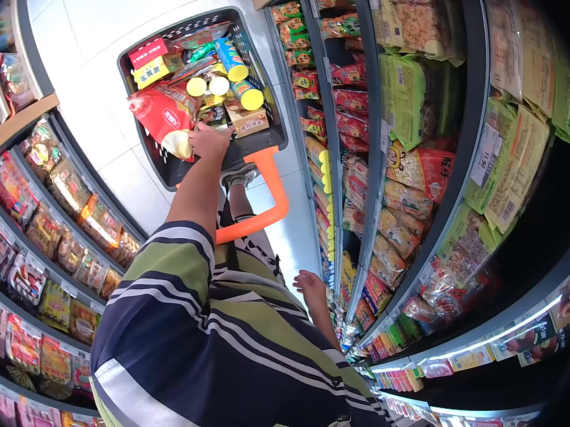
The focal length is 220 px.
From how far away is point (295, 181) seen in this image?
156.6 centimetres

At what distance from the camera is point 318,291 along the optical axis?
22.38 inches

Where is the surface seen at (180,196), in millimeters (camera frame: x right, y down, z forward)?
(-160, -27, 309)

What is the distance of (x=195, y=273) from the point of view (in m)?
0.20

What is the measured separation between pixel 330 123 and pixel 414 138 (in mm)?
462

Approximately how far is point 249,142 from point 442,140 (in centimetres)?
59.1

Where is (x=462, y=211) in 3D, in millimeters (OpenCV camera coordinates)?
(370, -5, 343)

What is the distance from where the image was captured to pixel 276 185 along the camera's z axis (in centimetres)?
51.2

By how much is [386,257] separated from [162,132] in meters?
0.92

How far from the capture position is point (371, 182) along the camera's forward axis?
71.1 cm

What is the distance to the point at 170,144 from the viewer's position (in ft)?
1.84

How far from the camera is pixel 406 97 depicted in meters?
0.38

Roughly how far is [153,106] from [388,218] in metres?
0.84

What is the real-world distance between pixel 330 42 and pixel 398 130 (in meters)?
0.40

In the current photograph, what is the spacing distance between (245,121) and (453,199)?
589 mm

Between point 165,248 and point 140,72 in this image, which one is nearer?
point 165,248

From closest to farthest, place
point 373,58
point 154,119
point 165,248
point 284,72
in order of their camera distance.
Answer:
point 165,248, point 373,58, point 154,119, point 284,72

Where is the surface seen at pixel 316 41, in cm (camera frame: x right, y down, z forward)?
(12.2, -59.6, 58.1)

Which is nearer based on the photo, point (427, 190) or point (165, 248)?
point (165, 248)

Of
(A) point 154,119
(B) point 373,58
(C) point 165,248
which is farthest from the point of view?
(A) point 154,119

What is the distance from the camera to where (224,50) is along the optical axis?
0.58m

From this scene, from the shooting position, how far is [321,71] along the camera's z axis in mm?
673

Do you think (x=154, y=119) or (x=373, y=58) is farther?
(x=154, y=119)
